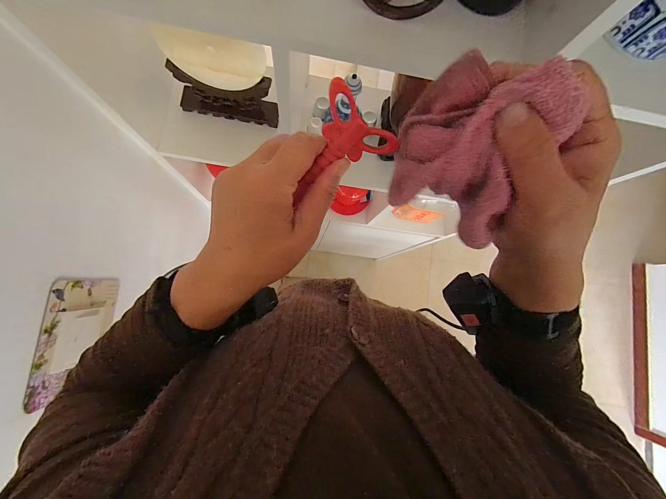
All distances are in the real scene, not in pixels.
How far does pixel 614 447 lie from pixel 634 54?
375mm

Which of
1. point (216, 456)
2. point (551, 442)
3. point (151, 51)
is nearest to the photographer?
point (216, 456)

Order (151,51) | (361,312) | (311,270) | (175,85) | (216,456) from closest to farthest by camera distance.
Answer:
(216,456), (361,312), (151,51), (175,85), (311,270)

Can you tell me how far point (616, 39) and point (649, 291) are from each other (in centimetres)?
258.2

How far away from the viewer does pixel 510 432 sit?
0.172 metres

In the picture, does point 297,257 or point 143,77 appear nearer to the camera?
point 297,257

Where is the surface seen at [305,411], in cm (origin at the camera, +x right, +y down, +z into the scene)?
(-1.7, 9.6, 17.0)

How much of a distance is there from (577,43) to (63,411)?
0.499 m

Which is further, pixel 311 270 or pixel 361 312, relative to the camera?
pixel 311 270

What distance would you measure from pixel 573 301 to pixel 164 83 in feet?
2.251

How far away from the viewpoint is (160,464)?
14.3 cm

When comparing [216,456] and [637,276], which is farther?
[637,276]

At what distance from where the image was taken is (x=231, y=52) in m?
0.454

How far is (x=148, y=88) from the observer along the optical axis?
51.4 cm

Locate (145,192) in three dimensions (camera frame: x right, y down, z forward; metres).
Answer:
(-0.367, -0.112, 0.560)

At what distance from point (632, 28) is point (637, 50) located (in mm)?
25

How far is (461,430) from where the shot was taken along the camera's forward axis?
170 mm

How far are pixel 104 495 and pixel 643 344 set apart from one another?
295.2cm

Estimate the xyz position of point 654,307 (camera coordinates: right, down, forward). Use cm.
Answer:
(219.0, 39.7, 194.4)

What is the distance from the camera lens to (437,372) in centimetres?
21.3

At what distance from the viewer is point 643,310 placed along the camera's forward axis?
1944 mm

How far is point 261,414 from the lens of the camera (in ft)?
0.551

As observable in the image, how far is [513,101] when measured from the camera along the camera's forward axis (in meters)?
0.139
